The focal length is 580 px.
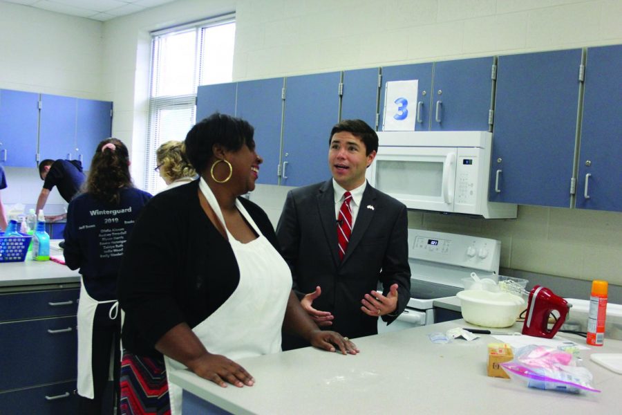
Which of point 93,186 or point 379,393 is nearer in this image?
point 379,393

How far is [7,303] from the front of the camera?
2781mm

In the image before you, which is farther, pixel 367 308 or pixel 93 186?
pixel 93 186

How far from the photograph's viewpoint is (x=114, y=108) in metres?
6.61

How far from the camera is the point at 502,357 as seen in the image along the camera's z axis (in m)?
1.62

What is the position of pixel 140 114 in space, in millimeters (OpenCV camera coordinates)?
(-1853, -1011, 6363)

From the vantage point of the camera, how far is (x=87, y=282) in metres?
2.77

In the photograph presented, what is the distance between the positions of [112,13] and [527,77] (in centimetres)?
507

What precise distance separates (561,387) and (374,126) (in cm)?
221

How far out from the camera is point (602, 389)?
1.58 meters

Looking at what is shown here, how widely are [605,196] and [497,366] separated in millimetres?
1353

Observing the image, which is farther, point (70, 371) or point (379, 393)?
point (70, 371)

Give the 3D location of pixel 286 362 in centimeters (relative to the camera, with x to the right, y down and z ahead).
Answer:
(-7, 43, 162)

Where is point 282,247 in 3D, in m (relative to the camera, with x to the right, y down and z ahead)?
(-0.12, 0.16, 2.42)

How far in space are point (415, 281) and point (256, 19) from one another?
107 inches

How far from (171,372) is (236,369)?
0.64ft

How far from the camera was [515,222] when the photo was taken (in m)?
3.25

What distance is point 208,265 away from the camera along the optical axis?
1.55 m

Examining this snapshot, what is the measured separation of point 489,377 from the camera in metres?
1.61

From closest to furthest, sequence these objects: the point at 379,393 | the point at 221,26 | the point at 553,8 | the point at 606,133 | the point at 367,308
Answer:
the point at 379,393
the point at 367,308
the point at 606,133
the point at 553,8
the point at 221,26

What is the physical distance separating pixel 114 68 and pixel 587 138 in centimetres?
546

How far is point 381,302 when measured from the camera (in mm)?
2074

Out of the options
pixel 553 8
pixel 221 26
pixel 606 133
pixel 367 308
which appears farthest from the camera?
pixel 221 26
